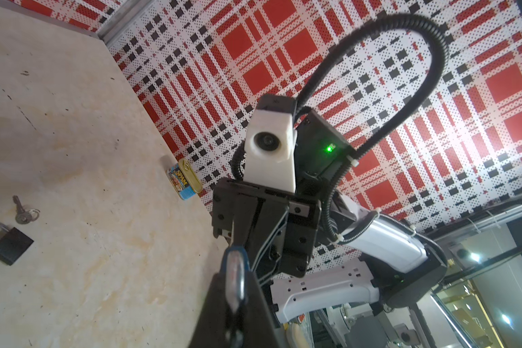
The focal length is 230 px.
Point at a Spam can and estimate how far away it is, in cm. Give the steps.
Pixel: (186, 183)
Edge pixels: (172, 185), (194, 173)
Size in the image = √((194 − 172)² + (185 − 173)²) = 25 px
Real size ≈ 6.7 cm
Depth = focal length × real size / size in the image = 230 × 6.7 / 25 = 61.6 cm
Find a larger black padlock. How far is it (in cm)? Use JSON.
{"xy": [12, 246], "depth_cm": 27.0}
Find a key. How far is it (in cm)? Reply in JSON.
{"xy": [23, 217], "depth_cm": 30.1}
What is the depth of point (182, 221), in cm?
59.4
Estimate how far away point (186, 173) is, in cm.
62.7
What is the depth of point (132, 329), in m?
0.352
